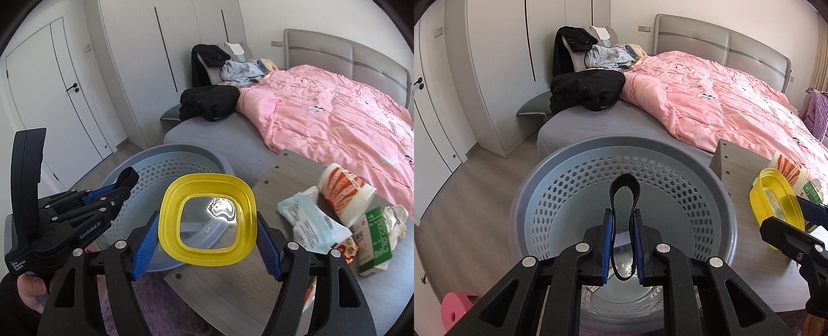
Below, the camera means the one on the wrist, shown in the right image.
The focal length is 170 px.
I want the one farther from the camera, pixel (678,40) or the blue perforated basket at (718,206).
Pixel (678,40).

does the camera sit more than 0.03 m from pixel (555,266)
Yes.

